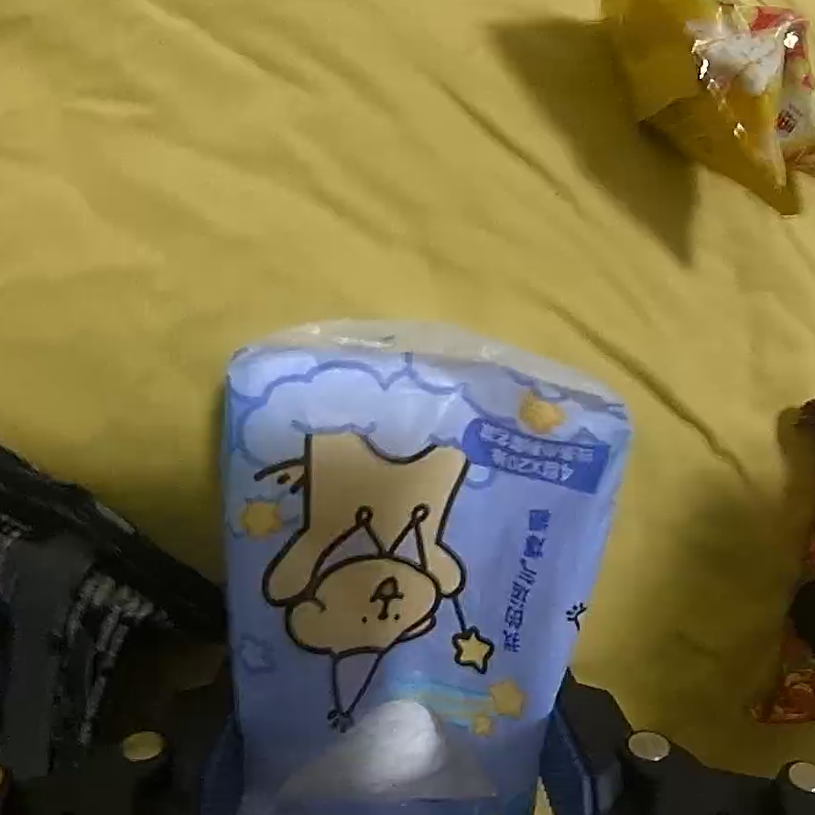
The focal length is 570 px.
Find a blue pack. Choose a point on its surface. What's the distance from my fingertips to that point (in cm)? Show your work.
Where the fingertips would meet: pixel (382, 634), depth ≈ 13.1 cm
Blue pack: pixel (422, 485), depth ≈ 7.7 cm
Ahead = object depth - fingertip depth = 7.7 - 13.1 = -5.4 cm
Right of the fingertips ≈ 0.6 cm
Down from the fingertips ≈ -3.5 cm
Straight-line distance = √(ahead² + right² + down²) = √((-5.4)² + 0.6² + (-3.5)²) = 6.5 cm
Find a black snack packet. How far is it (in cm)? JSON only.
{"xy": [30, 589], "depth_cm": 8.9}
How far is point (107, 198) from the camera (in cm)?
9.0
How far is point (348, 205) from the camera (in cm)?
9.9
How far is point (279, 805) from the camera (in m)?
0.087
